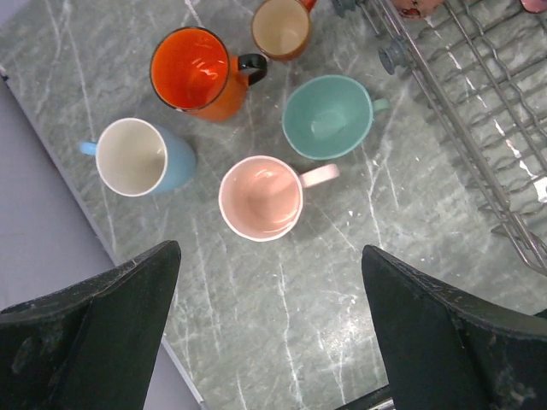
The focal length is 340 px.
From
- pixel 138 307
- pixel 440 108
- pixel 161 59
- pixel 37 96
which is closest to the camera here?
pixel 138 307

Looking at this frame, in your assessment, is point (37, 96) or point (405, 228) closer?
point (405, 228)

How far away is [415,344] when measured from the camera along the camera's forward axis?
9.4cm

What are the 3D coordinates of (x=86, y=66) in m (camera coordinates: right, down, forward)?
(-0.260, -0.197, 0.463)

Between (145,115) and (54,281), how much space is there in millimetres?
242

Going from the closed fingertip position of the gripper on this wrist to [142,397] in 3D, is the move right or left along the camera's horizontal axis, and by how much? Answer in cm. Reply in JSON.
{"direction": "left", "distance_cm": 4.4}

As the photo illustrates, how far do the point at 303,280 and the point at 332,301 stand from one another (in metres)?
0.044

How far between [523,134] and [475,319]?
0.390 meters

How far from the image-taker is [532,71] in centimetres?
36.6

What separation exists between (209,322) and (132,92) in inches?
13.05

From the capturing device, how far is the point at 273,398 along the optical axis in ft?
1.479

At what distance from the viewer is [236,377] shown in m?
0.458

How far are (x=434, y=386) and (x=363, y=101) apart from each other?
12.37 inches

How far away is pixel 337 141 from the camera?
0.388m

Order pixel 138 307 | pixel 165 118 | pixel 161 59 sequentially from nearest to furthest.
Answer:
pixel 138 307, pixel 161 59, pixel 165 118

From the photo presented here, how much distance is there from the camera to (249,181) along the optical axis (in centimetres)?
41.3

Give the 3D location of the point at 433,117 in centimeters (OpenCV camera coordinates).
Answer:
(18.6, -10.4, 38.3)

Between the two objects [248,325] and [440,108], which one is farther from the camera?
[248,325]

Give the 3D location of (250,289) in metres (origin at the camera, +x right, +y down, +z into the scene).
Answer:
(-0.029, 0.109, 0.444)

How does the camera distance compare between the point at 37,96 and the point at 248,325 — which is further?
the point at 37,96

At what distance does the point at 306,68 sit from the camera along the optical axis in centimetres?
41.0

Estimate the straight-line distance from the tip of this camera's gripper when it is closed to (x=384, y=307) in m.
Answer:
0.052

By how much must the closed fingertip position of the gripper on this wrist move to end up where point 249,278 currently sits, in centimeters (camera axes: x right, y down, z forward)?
(-3.1, 7.6, 29.4)

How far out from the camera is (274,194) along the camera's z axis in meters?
0.424

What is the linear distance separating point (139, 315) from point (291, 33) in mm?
341

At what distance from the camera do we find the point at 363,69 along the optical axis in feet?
1.306

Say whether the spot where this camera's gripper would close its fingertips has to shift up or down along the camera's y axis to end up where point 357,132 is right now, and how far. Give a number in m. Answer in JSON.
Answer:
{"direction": "up", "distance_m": 0.099}
